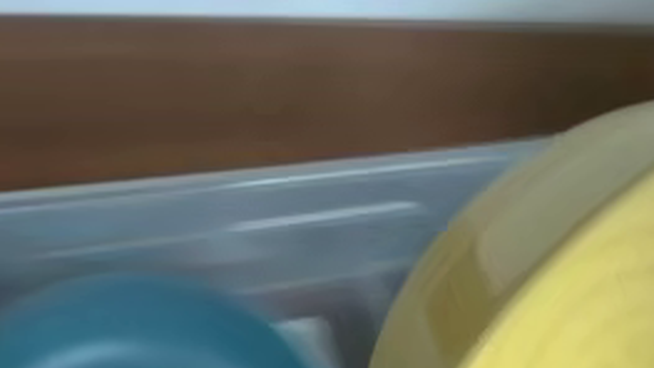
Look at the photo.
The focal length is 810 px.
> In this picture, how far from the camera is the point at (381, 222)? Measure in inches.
The point at (381, 222) sits about 17.2 inches away.
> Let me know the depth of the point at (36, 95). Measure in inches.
About 19.0 inches.
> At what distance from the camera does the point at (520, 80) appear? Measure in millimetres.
Approximately 623 millimetres.
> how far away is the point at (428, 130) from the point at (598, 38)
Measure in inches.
roughly 8.0 inches
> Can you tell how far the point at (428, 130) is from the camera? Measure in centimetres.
57.1 centimetres from the camera.
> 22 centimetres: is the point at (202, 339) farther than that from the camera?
Yes.
